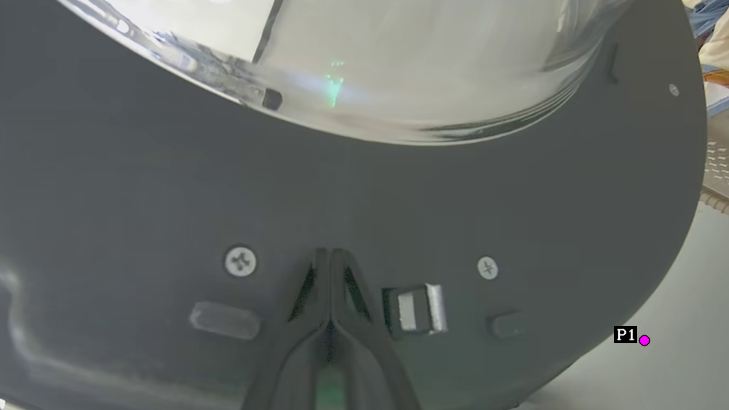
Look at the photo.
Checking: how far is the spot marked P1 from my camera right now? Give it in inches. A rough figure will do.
20
